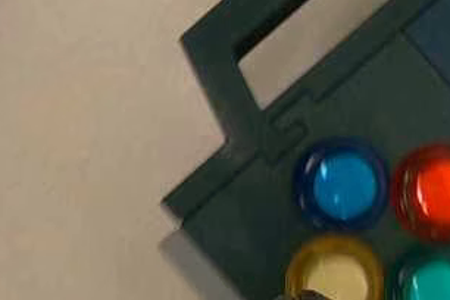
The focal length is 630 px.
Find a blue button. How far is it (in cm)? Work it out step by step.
Pixel: (340, 187)
Edges: (294, 184), (387, 184)
Size in pixels = 387 - 294 = 93 px
True size ≈ 3.0 cm
Distance from the camera = focal length * true size / size in pixels = 630 * 3.0 / 93 = 20.3 cm
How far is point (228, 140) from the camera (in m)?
0.21
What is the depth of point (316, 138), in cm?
21.1
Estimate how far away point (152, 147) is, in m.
0.30
